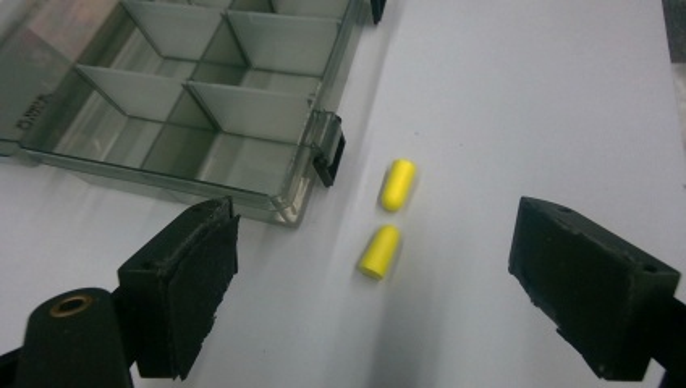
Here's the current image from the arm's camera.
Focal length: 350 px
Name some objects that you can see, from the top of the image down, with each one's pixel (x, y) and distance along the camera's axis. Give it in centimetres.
1. clear plastic compartment box: [194, 101], 17.4 cm
2. yellow foam earplug: [398, 183], 17.1 cm
3. yellow foam earplug: [377, 259], 15.6 cm

